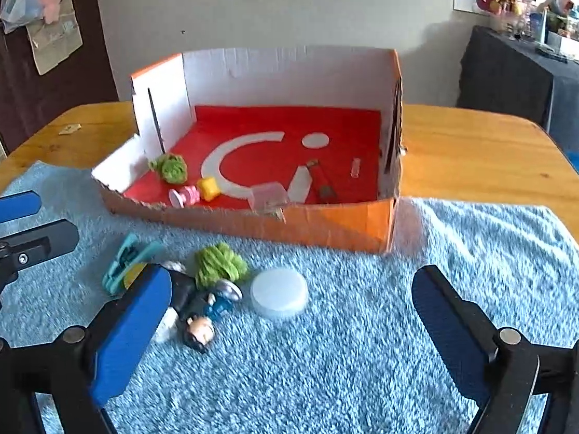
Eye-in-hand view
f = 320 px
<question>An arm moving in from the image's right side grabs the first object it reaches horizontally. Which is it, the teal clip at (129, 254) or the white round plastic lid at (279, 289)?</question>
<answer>the white round plastic lid</answer>
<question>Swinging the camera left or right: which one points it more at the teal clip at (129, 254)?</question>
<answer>left</answer>
